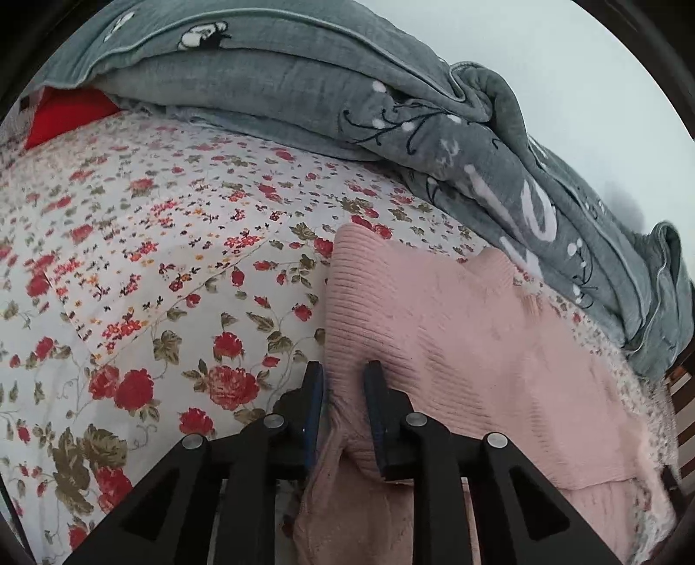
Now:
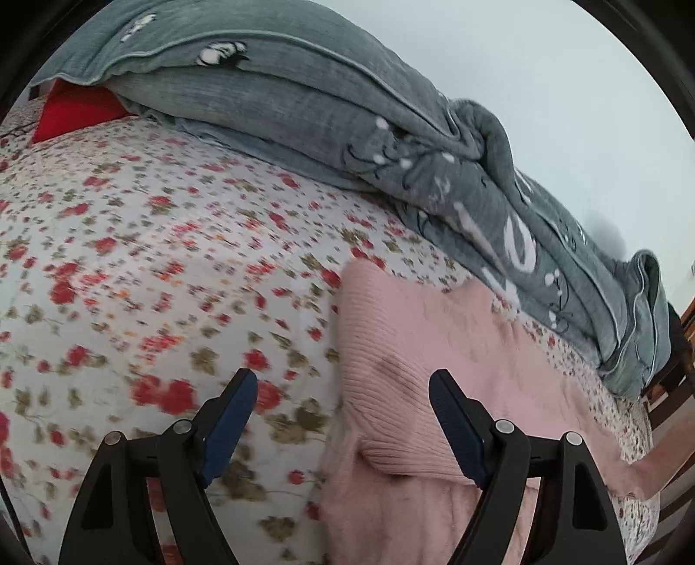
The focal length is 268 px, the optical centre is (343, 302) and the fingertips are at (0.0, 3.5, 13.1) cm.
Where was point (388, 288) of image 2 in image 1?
[386, 255]
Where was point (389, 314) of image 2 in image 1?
[386, 286]
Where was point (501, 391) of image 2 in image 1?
[527, 373]
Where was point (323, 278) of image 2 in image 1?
[317, 249]
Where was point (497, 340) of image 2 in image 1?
[521, 316]
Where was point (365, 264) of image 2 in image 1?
[358, 229]
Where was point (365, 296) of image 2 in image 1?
[354, 264]
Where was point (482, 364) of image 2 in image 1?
[506, 343]
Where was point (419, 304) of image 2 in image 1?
[431, 274]
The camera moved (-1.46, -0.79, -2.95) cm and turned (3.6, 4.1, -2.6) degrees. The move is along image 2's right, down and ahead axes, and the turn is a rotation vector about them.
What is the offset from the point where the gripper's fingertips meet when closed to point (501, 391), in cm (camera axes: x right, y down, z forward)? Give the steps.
Same point in image 1: (527, 373)
Lens distortion: too large to triangulate
Depth ≈ 20.2 cm
Right of the camera ≈ 14.3 cm
Down from the camera ≈ 8.1 cm
Offset = (right, down, depth) − fingertips = (14.3, 8.1, 20.2) − (0.0, 3.5, 13.1) = (14.3, 4.6, 7.1) cm
Would closing now pinch that exact spot? no
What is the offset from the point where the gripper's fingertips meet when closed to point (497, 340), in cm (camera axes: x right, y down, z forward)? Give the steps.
Same point in image 1: (521, 316)
Lens distortion: too large to triangulate
Depth ≈ 26.1 cm
Right of the camera ≈ 17.2 cm
Down from the camera ≈ 4.3 cm
Offset = (right, down, depth) − fingertips = (17.2, 4.3, 26.1) − (0.0, 3.5, 13.1) = (17.2, 0.8, 13.0) cm
Would closing now pinch that exact spot? no
